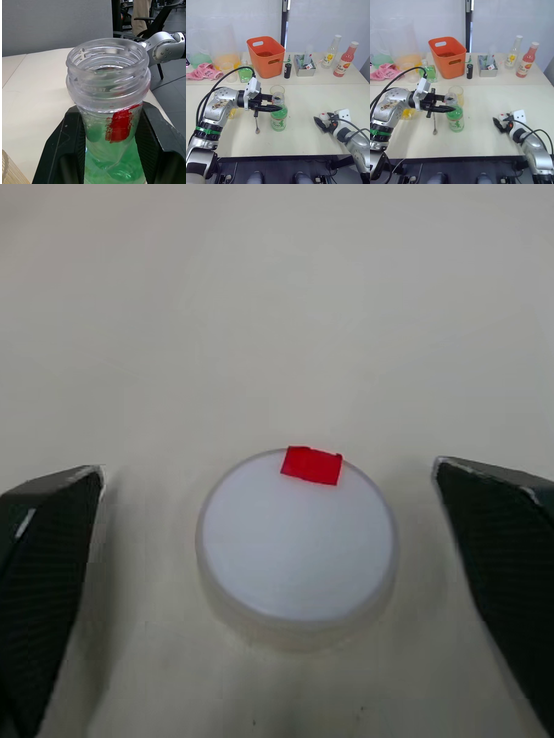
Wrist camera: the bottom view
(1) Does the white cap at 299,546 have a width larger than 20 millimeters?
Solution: Yes.
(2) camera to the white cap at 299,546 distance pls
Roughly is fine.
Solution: 85 millimeters.
